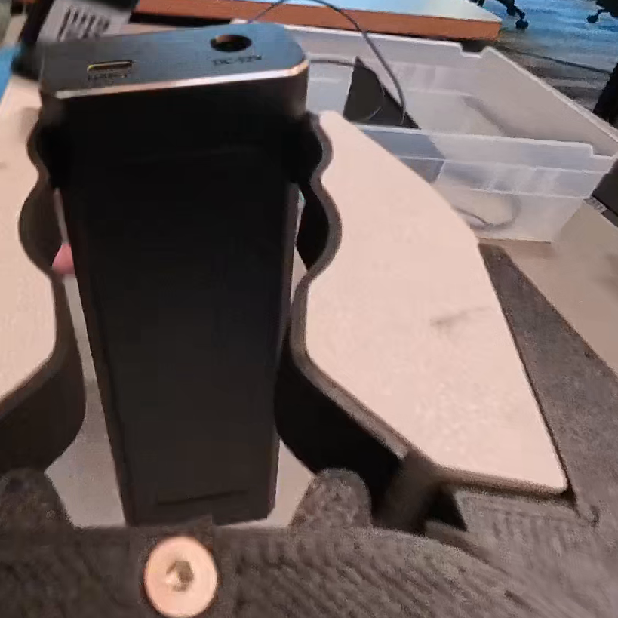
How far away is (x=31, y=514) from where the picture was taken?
2.35 inches

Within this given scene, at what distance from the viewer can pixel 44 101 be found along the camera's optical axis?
9.6 cm

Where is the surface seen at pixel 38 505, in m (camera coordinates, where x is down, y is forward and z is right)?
(0.018, 0.060, -0.026)

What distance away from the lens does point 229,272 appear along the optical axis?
13.6 centimetres

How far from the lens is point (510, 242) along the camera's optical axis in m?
0.562

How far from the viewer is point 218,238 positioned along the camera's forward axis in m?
0.128

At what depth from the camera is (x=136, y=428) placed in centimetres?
16.4

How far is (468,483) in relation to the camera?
0.236 ft

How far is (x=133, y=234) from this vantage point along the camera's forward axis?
0.122m

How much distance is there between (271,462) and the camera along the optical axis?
7.41 inches
